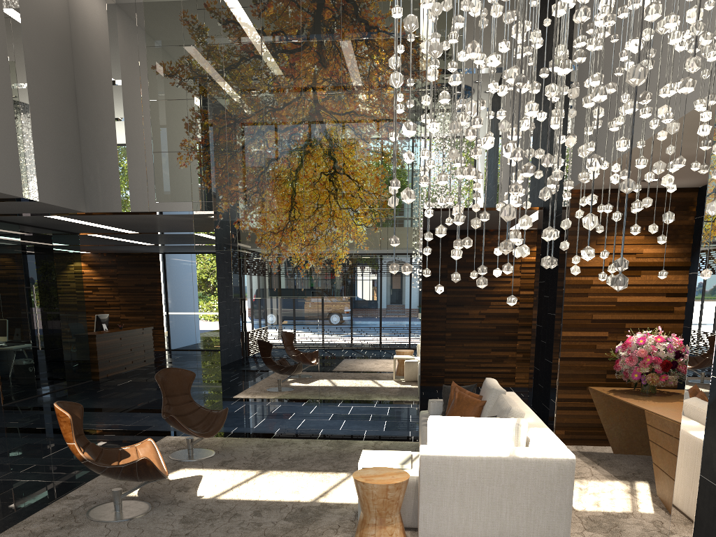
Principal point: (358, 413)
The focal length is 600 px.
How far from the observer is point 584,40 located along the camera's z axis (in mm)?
1626

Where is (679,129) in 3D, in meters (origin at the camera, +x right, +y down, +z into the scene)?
(2.13, -1.88, 3.99)

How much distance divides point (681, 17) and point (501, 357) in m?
7.46

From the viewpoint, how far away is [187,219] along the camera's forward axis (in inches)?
356

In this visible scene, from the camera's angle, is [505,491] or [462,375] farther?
[462,375]

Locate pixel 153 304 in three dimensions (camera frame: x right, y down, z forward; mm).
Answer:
(-5907, -3144, 17415)

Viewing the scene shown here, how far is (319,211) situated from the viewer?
23.3 feet

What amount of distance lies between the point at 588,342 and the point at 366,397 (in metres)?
3.06

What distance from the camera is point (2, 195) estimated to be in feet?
22.2

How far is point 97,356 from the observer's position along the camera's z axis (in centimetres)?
1207

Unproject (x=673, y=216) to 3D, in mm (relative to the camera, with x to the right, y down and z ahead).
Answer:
(1253, -781, 2392)

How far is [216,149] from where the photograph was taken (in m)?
7.07

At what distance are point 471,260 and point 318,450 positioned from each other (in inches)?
223

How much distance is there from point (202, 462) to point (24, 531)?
2.02m

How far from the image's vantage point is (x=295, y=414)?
338 inches

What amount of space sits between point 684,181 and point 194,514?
219 inches

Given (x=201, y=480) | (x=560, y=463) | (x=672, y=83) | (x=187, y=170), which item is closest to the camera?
(x=672, y=83)

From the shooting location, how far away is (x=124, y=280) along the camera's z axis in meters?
17.3

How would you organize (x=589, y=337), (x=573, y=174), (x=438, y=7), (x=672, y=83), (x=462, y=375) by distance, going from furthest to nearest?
(x=462, y=375)
(x=589, y=337)
(x=573, y=174)
(x=672, y=83)
(x=438, y=7)

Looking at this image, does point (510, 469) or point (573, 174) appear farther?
point (573, 174)

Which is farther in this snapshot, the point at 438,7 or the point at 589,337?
the point at 589,337

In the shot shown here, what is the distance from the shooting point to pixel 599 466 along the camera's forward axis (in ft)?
20.1

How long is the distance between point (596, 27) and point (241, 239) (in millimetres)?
5586
